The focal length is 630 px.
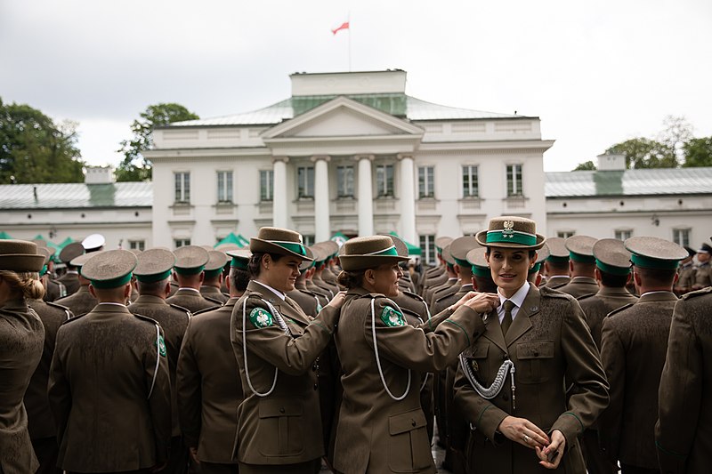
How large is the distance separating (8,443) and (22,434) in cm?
15

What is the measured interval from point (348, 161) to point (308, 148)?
295 cm

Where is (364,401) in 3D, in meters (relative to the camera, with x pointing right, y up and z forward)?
(0.05, -0.99, 3.78)

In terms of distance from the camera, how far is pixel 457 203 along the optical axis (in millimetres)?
39438

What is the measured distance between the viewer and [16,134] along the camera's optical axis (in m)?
59.4

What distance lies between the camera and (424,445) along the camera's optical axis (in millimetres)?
3771

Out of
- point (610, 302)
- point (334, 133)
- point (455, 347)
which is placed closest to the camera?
point (455, 347)

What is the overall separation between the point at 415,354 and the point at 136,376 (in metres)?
2.26

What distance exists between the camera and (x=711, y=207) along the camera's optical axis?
133ft

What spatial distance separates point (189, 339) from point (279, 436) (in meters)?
1.23

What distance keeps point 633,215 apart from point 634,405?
128 feet

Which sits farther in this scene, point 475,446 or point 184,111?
point 184,111

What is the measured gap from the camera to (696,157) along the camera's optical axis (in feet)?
181

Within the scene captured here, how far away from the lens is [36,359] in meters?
4.23

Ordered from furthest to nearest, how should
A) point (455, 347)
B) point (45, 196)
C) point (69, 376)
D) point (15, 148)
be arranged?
point (15, 148) → point (45, 196) → point (69, 376) → point (455, 347)

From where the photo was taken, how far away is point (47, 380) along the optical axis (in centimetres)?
546

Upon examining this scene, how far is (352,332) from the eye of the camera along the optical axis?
12.6 ft

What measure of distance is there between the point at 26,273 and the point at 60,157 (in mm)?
63704

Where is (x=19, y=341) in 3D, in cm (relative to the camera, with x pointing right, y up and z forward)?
(-215, -67, 402)

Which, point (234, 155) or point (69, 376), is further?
point (234, 155)

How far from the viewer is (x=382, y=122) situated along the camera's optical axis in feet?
123

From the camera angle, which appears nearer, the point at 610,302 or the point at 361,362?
the point at 361,362

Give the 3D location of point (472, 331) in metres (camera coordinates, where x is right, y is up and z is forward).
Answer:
(0.68, -0.55, 3.69)
